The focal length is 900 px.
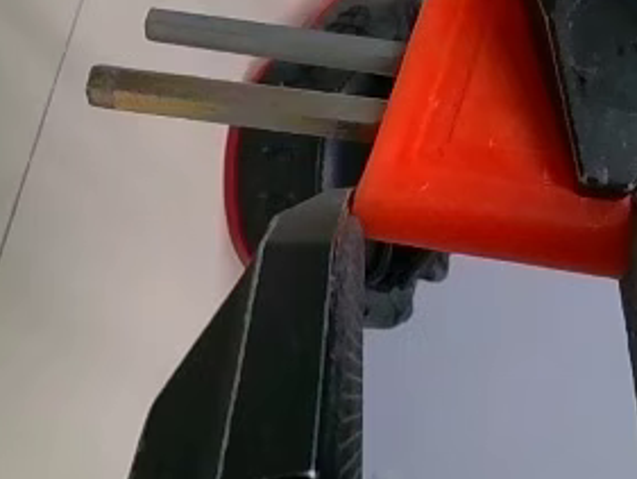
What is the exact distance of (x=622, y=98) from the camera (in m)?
0.091

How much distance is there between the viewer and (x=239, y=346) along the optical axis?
7.1 centimetres

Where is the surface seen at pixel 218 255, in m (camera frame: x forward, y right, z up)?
(0.415, -0.044, -0.006)

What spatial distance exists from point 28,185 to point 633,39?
0.696ft

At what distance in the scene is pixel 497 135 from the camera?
9.3 cm

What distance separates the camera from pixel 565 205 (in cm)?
9.0

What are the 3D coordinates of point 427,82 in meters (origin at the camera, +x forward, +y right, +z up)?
(0.096, 0.012, 0.017)

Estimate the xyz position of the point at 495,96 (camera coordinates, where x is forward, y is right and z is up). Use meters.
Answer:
(0.095, 0.019, 0.015)

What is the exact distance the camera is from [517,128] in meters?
0.093

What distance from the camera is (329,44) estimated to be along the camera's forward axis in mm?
118

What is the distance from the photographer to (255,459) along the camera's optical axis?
62mm

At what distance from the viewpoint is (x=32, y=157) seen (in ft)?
0.883

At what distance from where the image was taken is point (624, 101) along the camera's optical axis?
0.299ft
